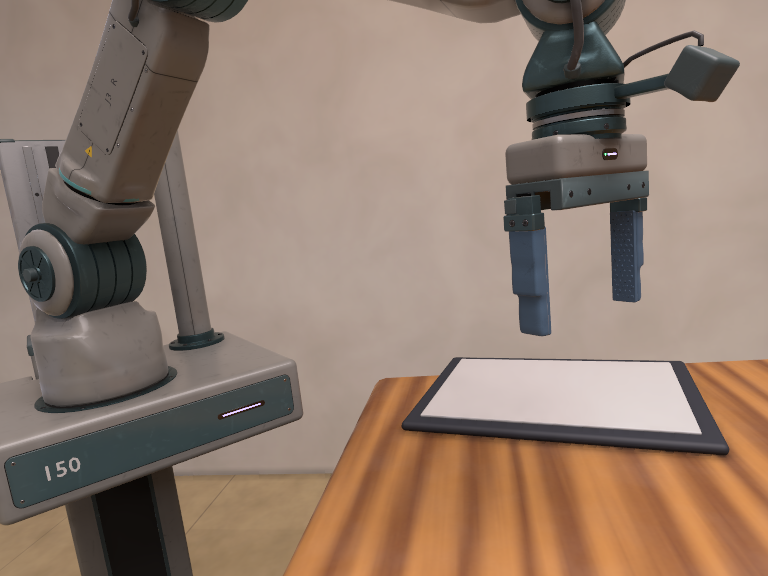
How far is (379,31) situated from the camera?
181.8 cm

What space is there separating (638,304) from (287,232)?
1.37 m

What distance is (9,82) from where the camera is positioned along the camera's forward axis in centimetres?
208.6

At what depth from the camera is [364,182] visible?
1.92 m

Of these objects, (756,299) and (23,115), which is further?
(23,115)

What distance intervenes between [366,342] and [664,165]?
1.28 m

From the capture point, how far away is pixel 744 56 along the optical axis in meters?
1.65

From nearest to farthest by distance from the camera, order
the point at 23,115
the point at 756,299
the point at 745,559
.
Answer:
the point at 745,559
the point at 756,299
the point at 23,115

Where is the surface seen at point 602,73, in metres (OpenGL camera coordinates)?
(0.142, 0.140, -0.324)

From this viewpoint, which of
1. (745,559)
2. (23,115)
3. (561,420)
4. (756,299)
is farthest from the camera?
(23,115)

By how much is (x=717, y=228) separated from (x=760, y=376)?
1.33m

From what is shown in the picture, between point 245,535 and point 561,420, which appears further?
point 245,535

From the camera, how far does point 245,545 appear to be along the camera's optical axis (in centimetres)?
174.6

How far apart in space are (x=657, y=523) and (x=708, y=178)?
5.615ft

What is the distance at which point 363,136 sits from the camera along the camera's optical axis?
1.89 meters

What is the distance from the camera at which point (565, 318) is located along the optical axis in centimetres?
189.2

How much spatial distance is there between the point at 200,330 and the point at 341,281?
1193mm

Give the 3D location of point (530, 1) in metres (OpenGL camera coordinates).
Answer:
(0.097, 0.189, -0.328)

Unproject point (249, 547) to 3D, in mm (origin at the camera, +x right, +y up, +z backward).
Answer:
(-469, -905, -1733)

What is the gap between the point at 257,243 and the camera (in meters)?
2.04

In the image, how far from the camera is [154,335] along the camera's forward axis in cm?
64.7

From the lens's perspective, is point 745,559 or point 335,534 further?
point 335,534

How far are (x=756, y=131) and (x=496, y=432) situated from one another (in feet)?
5.70
